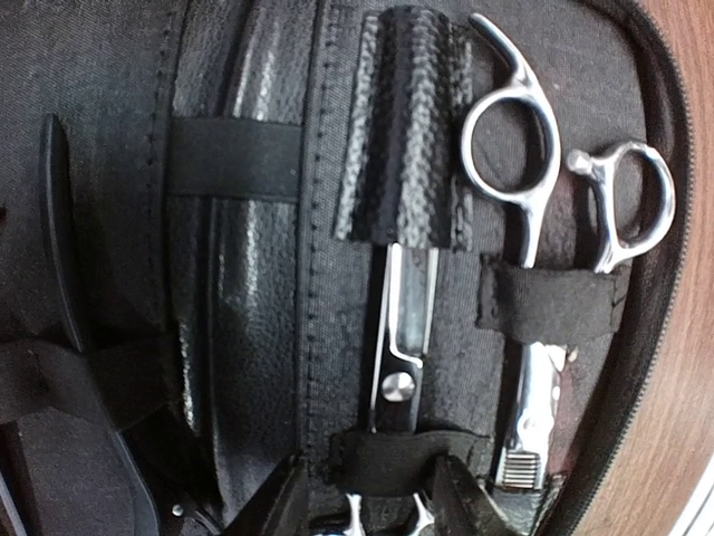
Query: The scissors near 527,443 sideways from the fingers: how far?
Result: Close to 0.042 metres right.
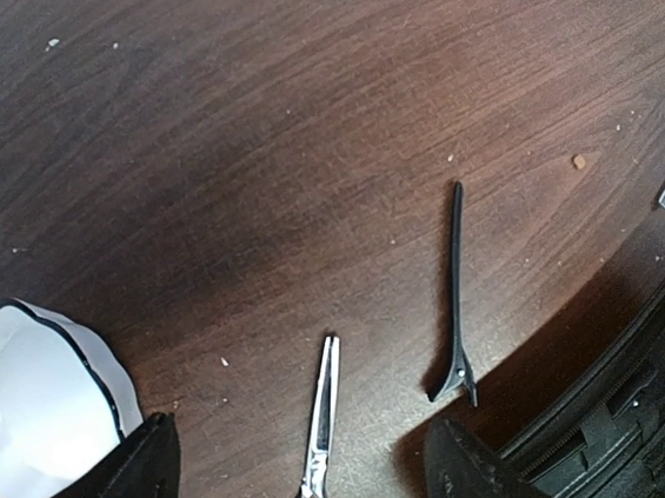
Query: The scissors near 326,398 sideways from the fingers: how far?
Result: Close to 0.013 metres right.
